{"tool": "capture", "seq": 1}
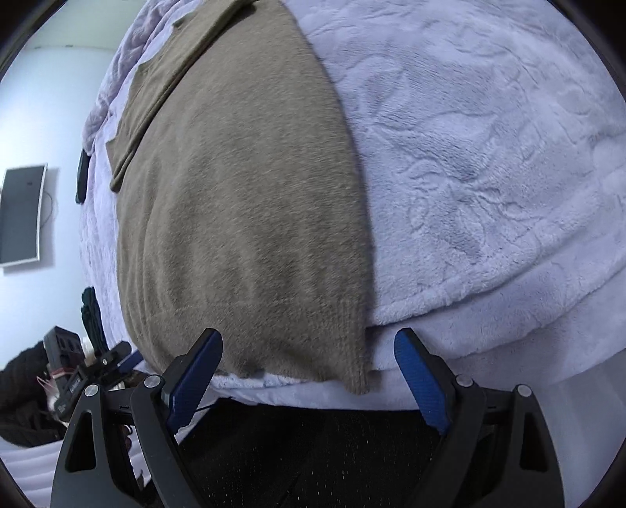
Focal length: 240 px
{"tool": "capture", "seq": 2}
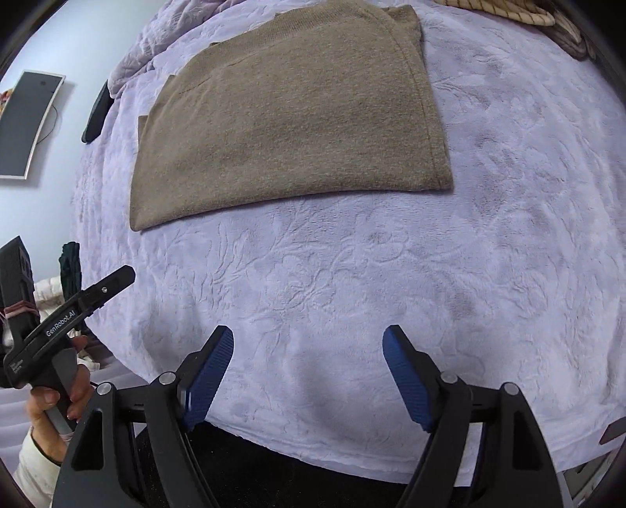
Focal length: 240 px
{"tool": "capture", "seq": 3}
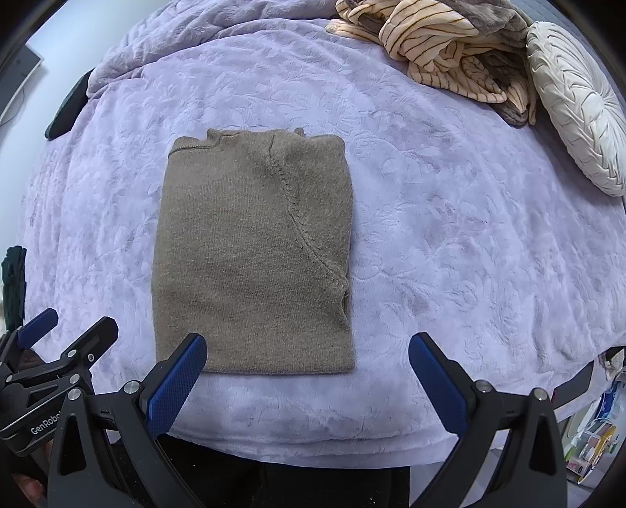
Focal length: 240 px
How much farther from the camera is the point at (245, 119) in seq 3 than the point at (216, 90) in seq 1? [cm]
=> 14.3 cm
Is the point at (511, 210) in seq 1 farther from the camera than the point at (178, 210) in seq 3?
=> no
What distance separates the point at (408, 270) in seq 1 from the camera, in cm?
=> 9.5 cm
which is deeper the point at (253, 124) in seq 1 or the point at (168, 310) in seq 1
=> the point at (168, 310) in seq 1
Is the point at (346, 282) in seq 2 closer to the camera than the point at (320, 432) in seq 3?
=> yes
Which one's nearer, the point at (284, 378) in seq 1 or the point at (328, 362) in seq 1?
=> the point at (328, 362) in seq 1
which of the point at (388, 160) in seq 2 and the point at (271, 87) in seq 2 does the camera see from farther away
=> the point at (271, 87) in seq 2
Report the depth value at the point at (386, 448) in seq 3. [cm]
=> 22.5 cm
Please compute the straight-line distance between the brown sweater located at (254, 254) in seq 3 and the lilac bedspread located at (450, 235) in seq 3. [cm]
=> 21.7 cm
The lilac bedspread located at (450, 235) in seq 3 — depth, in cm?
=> 24.3 cm
